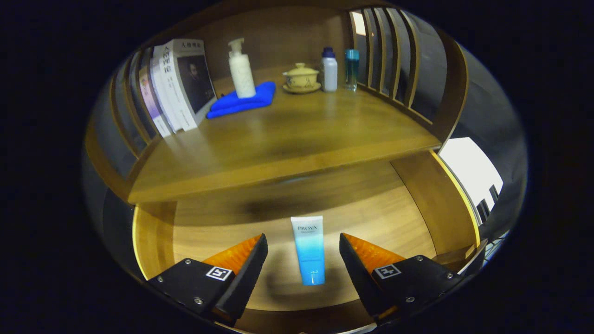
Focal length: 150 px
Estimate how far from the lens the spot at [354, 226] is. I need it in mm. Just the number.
213
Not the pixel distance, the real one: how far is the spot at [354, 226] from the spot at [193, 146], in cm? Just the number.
29.1
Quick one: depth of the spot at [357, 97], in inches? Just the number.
11.2
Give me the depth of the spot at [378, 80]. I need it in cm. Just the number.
25.6
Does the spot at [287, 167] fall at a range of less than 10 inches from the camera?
Yes
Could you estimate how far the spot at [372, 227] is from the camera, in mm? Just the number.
207
